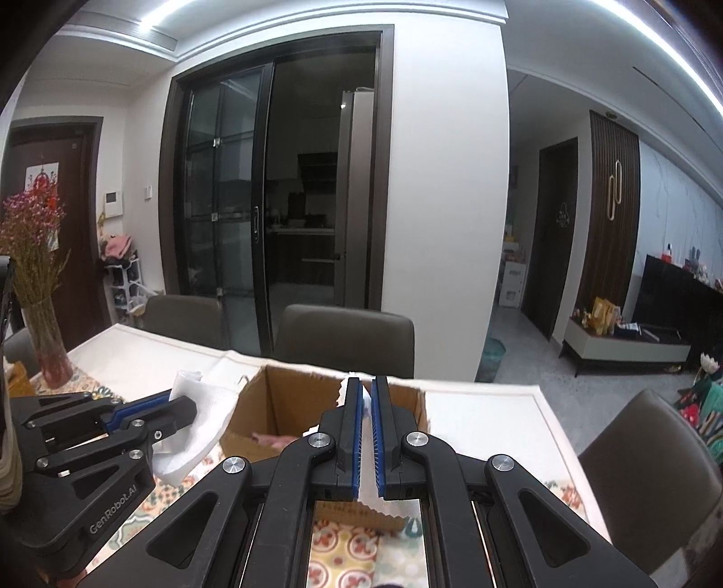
What's the range from the camera to the surface at (533, 253)?
9.7 feet
What's the range from the camera to the surface at (473, 117)?
3.4 feet
What's the range from the camera to the surface at (515, 213)?
11.2 feet
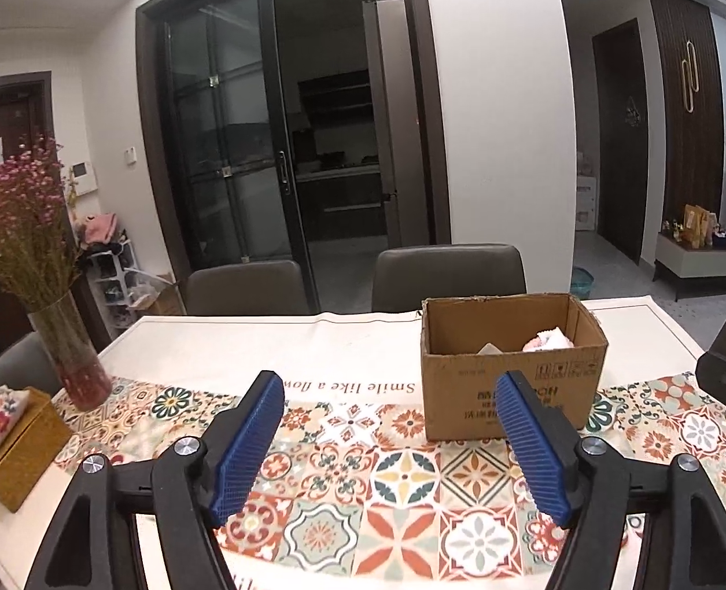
What's the range from the camera to the surface at (251, 133)?
5.1 feet
What's the range from the camera to the surface at (280, 295)?
2.9 feet
What's the range from the camera to the surface at (674, 332)?
1.7 feet
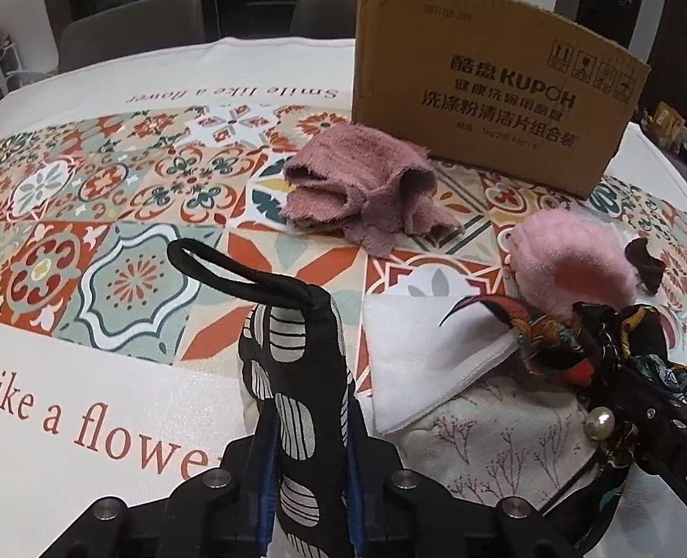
What's the range from the camera to the surface at (447, 238)?
0.8 feet
What's the range from the camera to the surface at (318, 316)?
0.3 feet
What's the range from the camera to the surface at (480, 527)?
0.2 feet
